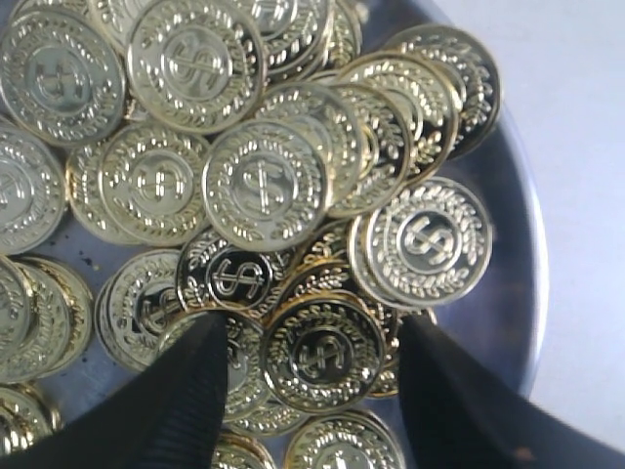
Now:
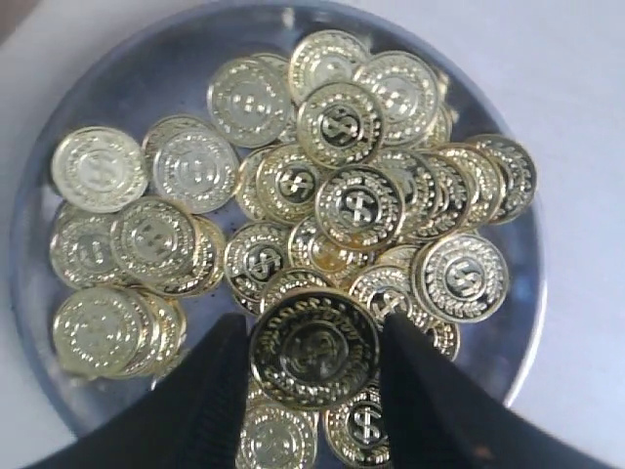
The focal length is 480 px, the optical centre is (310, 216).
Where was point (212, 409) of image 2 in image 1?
on the gripper
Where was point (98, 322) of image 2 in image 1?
out of view
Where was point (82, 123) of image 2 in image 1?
out of view
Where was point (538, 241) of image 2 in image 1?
[520, 168]
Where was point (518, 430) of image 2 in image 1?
on the gripper
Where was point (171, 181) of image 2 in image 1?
out of view
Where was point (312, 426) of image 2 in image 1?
out of view
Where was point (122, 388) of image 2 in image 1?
out of view
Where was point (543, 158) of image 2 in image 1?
[500, 44]
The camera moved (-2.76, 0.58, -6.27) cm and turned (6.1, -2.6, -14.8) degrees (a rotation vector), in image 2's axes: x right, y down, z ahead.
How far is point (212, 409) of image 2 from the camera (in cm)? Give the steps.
Match in image 1: it moves with the camera, so can't triangulate
Depth by eye: about 8.2 cm
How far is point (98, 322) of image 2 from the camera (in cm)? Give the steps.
Match in image 1: out of view, so can't triangulate
Depth by eye: about 19.1 cm
